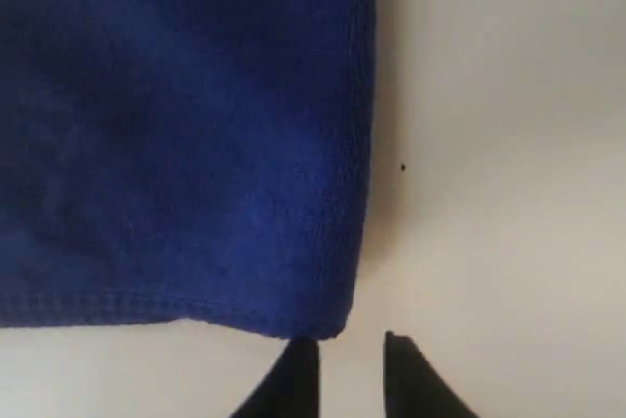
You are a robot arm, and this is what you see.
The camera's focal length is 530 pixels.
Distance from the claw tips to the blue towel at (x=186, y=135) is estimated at 0.075 metres.
